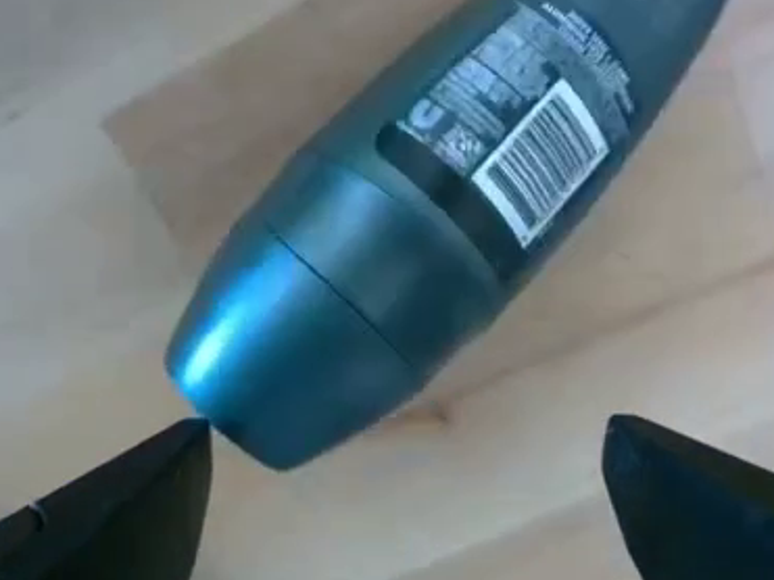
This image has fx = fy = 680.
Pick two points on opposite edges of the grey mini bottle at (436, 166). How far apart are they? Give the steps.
True span ≈ 4.1 cm
Edges: (358, 97), (544, 261)
Apparent span = √((544 − 358)² + (261 − 97)²) = 248 px
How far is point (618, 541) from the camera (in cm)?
18.4
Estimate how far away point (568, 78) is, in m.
0.11
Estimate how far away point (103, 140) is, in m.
0.13
